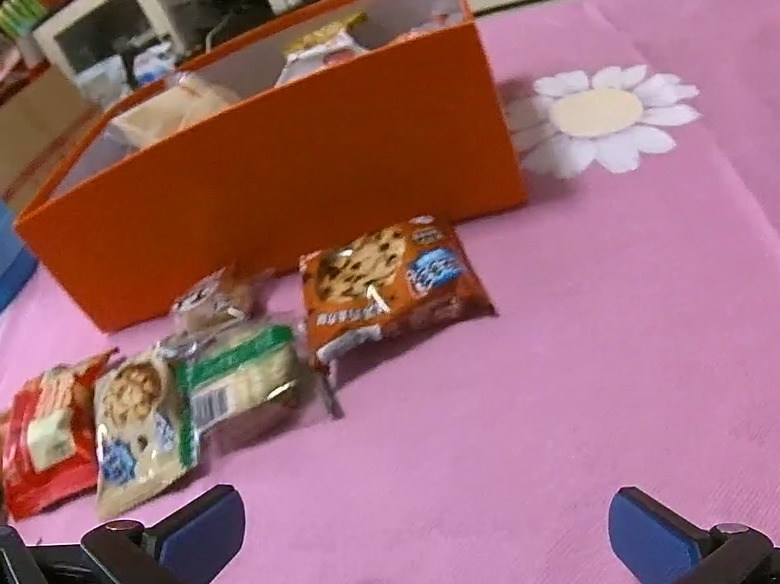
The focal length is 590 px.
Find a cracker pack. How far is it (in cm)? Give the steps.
Position in the image: (400, 279)
Endpoints: (307, 314), (467, 259)
Size in the image = sqrt((467 - 307)^2 + (314 - 259)^2) = 169 px
Real size: about 7.4 cm
Depth = focal length * real size / size in the image = 590 * 7.4 / 169 = 25.8 cm
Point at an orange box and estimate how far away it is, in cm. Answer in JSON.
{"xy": [390, 135], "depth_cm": 25.7}
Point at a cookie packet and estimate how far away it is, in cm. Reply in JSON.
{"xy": [146, 438], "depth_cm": 25.0}
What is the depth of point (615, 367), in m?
0.212
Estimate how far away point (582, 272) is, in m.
0.248
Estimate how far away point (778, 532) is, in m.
0.151
